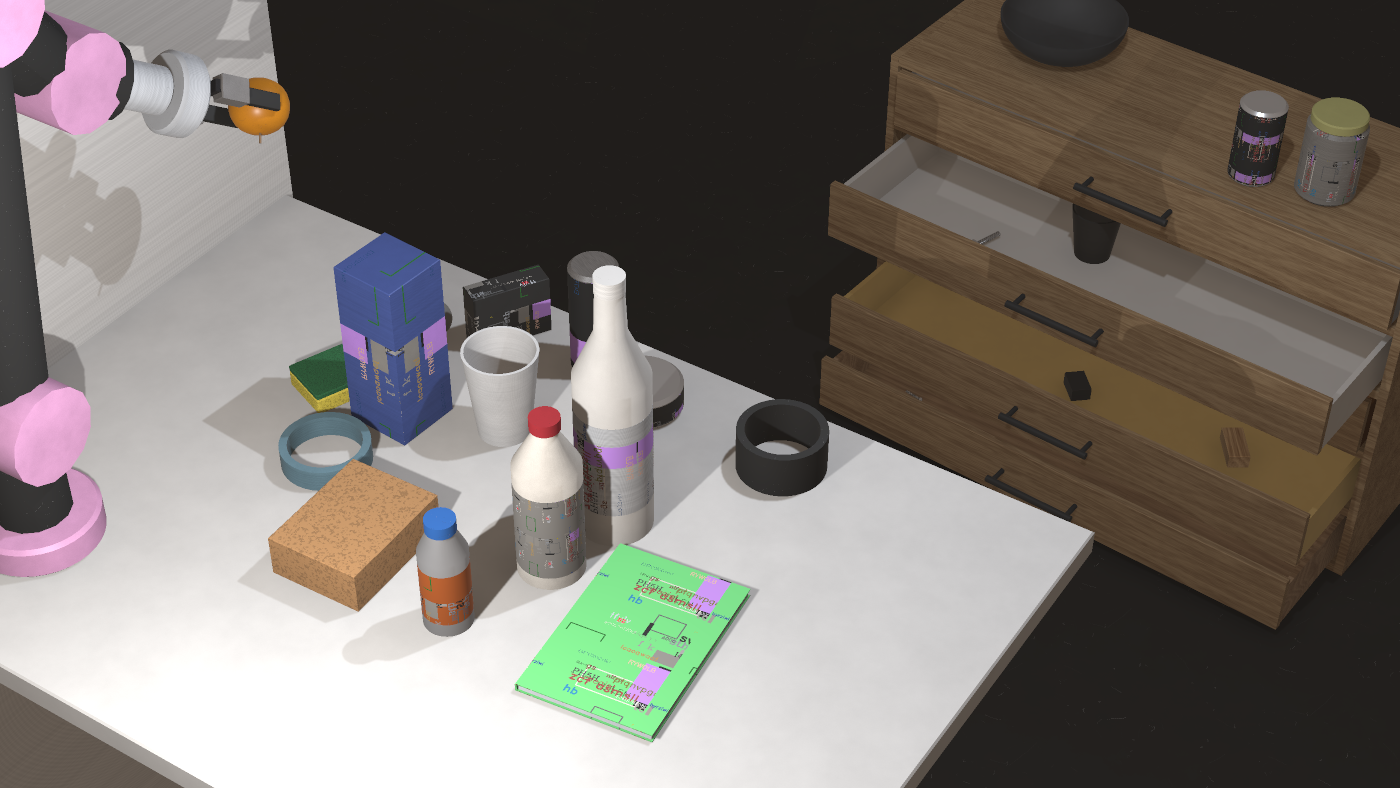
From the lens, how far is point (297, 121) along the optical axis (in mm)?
4381

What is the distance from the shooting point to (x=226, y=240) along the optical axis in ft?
8.581

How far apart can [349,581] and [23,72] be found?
1.782 ft

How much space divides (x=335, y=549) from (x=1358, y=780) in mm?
1636

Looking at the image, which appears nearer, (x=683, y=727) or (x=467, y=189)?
(x=683, y=727)

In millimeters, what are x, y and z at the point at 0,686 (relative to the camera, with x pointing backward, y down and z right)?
(-2563, 325, -776)

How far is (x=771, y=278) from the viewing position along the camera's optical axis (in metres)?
4.015

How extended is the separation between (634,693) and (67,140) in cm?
82.6

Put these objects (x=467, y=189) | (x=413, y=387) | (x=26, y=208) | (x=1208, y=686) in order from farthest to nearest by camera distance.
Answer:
1. (x=467, y=189)
2. (x=1208, y=686)
3. (x=413, y=387)
4. (x=26, y=208)

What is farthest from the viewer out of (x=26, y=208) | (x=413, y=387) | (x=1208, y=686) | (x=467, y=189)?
(x=467, y=189)

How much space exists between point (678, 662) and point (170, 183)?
2.711 ft

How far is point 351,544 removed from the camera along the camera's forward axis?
2.173 metres

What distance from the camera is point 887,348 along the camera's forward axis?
3.594 metres

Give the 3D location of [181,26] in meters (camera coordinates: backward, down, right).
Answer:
(-2.424, -0.386, -0.544)

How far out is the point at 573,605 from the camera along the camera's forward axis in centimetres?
216.7

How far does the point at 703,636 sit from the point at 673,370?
0.356m

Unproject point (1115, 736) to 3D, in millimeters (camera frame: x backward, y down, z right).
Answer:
(-3218, 477, 579)

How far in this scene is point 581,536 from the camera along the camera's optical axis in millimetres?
2176

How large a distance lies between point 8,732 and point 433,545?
790mm

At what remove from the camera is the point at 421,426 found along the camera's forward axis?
235.9 cm

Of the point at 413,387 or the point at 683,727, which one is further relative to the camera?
the point at 413,387

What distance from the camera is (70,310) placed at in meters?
2.437

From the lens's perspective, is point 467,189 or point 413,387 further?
point 467,189
